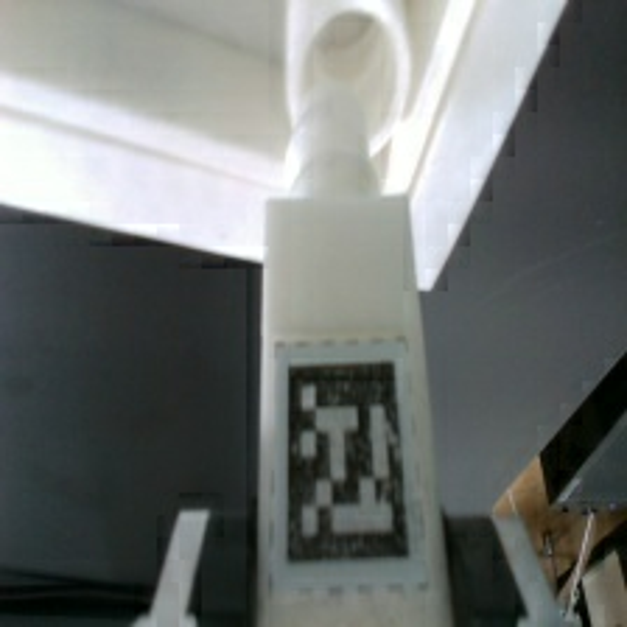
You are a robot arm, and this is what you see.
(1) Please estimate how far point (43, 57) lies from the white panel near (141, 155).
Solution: That's roughly 1.1 inches.
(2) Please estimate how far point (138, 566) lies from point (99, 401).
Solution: That's roughly 6.1 inches.
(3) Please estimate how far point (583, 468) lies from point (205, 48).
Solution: That's roughly 42.7 inches.
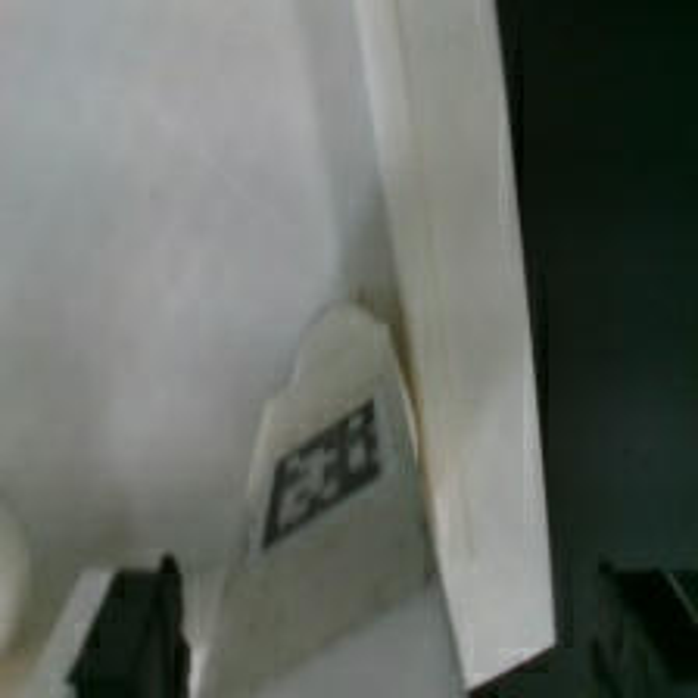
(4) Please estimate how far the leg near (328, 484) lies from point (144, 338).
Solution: That's roughly 3.1 inches.
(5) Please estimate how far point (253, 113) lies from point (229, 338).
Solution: That's roughly 1.4 inches.
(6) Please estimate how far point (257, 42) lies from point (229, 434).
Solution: That's roughly 2.5 inches.
